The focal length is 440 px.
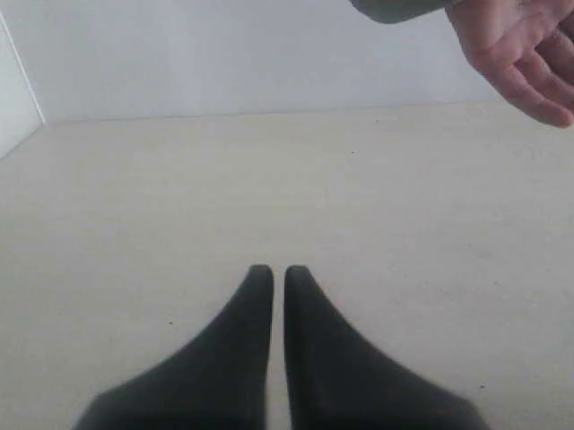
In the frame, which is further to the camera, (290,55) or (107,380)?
(290,55)

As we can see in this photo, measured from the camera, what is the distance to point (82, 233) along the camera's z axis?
1.592 ft

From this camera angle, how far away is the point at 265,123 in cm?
68.3

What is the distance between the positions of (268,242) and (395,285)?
0.132 m

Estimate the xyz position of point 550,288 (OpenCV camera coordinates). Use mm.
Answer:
(209, 74, 353)

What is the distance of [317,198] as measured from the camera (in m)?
0.495

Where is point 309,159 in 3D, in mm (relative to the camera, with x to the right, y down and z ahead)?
(32, -46, 572)

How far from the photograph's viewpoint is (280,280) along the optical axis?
4.08 inches

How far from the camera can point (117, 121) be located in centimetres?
74.2

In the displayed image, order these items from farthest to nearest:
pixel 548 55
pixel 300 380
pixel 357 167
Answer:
pixel 357 167
pixel 548 55
pixel 300 380

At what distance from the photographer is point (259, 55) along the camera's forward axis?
25.85 inches

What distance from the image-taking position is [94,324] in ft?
1.225

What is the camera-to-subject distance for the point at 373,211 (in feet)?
1.524

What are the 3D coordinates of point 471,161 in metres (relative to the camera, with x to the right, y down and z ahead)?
(0.221, -0.040, 0.529)

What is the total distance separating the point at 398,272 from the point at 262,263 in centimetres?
12.4

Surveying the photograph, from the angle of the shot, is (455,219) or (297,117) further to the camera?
(297,117)

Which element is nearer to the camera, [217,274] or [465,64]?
[217,274]

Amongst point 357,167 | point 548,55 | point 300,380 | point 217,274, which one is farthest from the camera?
point 357,167

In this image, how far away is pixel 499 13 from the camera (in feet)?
0.828

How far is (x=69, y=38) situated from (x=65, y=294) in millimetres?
428

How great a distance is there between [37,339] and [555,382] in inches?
15.17

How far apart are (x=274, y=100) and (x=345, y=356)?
2.134 ft

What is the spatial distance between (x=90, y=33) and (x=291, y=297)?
0.680 meters
